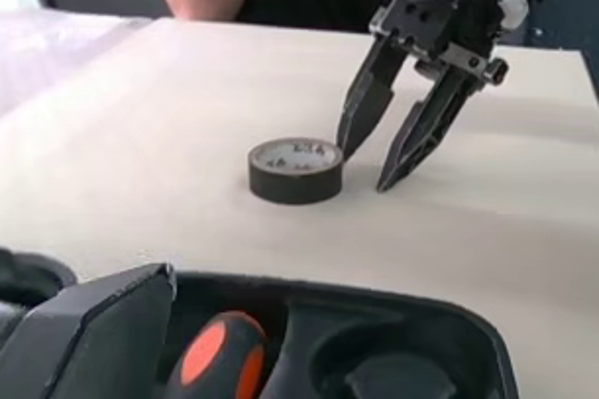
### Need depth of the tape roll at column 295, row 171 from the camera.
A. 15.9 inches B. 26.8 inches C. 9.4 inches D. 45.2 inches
A

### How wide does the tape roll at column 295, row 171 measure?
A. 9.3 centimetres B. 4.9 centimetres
B

